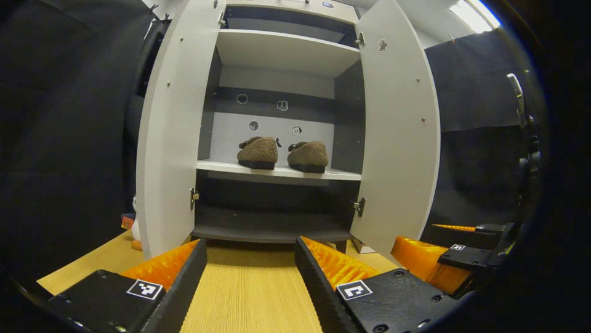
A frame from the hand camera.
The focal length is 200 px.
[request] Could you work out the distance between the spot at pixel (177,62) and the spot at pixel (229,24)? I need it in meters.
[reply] Approximately 0.538 meters
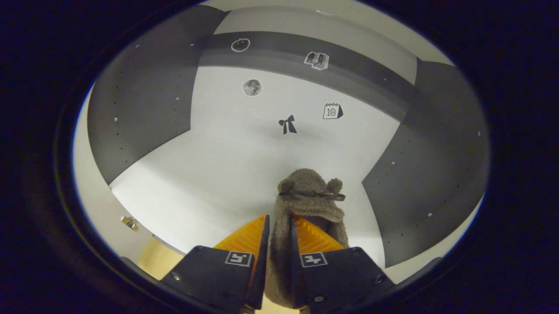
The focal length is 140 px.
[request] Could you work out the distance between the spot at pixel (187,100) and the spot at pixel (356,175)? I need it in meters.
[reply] Approximately 0.469 meters
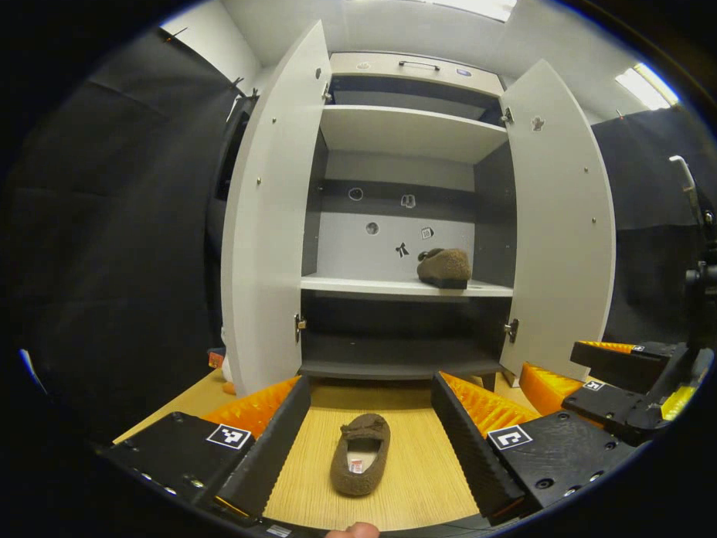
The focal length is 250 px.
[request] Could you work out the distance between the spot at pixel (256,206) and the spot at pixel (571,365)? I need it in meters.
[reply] Approximately 0.490 meters
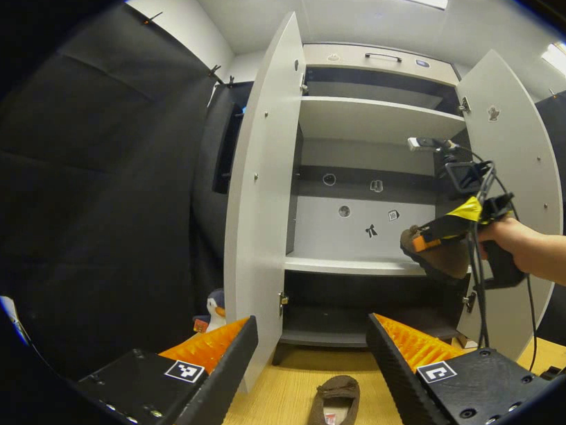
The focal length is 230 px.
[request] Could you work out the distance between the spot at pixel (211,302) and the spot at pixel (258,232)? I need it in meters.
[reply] Approximately 0.362 meters
